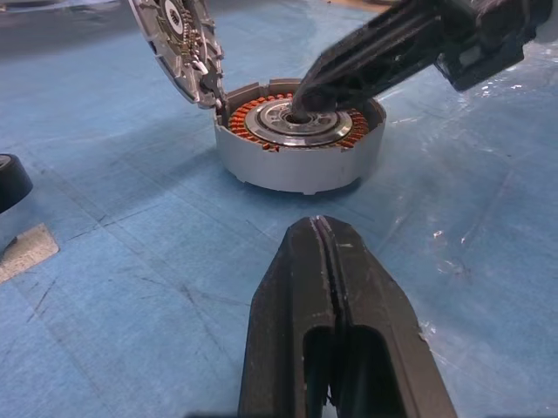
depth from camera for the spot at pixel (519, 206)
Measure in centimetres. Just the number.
18.1
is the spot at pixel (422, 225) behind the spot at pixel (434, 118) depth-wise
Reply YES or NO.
NO
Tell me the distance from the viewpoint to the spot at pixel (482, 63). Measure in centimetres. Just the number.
15.5
